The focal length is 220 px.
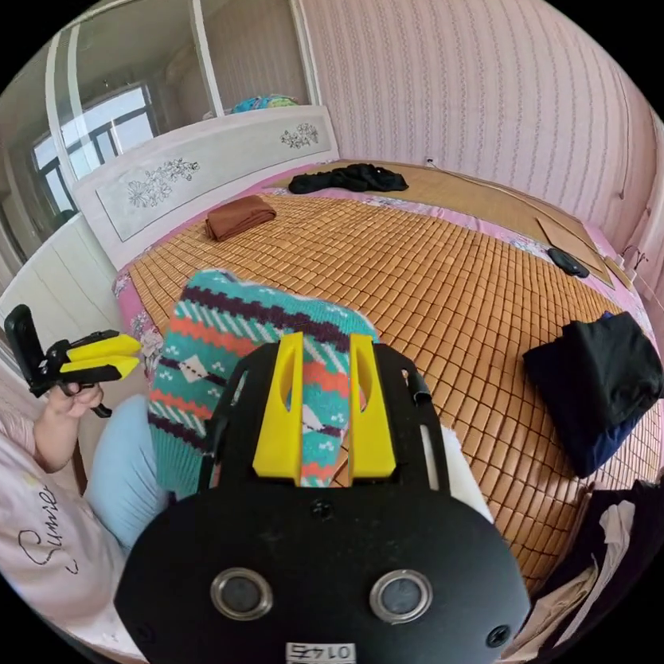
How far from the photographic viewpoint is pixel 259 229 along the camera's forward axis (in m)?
0.73

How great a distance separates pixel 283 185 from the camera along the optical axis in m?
1.17

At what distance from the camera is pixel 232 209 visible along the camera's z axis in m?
0.78

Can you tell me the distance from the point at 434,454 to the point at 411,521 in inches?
1.02

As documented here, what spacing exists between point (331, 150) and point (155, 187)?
1427 mm

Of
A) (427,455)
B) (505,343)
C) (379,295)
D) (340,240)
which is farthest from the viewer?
(340,240)

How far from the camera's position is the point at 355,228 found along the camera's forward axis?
0.65 meters

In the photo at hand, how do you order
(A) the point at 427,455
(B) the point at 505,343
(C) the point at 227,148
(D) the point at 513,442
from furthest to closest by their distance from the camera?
1. (C) the point at 227,148
2. (B) the point at 505,343
3. (D) the point at 513,442
4. (A) the point at 427,455

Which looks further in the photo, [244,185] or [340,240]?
[244,185]

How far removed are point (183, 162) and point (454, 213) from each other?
53.06 inches

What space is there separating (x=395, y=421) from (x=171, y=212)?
139.6 cm

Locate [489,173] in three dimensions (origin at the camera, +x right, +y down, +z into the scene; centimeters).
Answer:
(110.5, -110.3, 110.1)

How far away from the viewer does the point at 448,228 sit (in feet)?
2.06

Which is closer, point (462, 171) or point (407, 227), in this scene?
point (407, 227)

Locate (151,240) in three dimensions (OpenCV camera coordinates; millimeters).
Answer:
(-950, -494, 894)

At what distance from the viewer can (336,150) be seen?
1.58 m

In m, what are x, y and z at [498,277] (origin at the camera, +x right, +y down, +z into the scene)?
(0.412, -0.135, 0.456)

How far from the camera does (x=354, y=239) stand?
0.61 metres

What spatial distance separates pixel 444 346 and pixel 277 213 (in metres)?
0.81

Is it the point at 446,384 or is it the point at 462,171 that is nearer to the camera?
the point at 446,384

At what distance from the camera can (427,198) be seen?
0.83 metres

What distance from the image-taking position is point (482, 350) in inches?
13.24

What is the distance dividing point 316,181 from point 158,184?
0.84 meters
